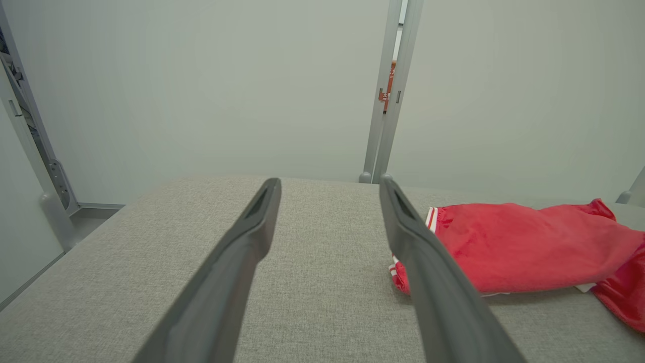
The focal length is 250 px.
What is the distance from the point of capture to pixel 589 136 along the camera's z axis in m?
0.757

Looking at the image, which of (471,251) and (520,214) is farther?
(520,214)

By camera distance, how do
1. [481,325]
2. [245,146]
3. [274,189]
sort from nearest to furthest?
1. [481,325]
2. [274,189]
3. [245,146]

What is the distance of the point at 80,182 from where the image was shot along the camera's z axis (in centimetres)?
79.0

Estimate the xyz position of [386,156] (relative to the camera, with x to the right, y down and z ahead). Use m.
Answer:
(0.206, -0.053, 0.785)

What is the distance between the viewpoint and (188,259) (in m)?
0.273

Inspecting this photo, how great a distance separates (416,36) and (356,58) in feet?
0.542

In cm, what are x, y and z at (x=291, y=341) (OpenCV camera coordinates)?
(-2.6, 14.0, 20.3)

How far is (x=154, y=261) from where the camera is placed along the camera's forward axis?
26.8cm

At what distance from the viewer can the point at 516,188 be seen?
0.839 m

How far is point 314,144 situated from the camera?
0.759m

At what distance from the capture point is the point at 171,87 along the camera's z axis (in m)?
0.672

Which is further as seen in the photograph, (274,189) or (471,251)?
(471,251)

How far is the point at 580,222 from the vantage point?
30.0cm

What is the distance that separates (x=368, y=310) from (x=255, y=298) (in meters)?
0.107

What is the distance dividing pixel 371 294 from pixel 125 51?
2.655ft

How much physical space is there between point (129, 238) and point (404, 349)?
0.334 meters

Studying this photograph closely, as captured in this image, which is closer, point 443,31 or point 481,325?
point 481,325

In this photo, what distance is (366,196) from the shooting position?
0.419 meters

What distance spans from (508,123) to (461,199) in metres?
0.477

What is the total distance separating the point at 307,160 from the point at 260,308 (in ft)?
1.906

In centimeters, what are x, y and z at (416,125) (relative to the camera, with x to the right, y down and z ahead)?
(28.3, -14.4, 73.7)

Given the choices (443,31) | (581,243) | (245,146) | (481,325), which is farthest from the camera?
(245,146)
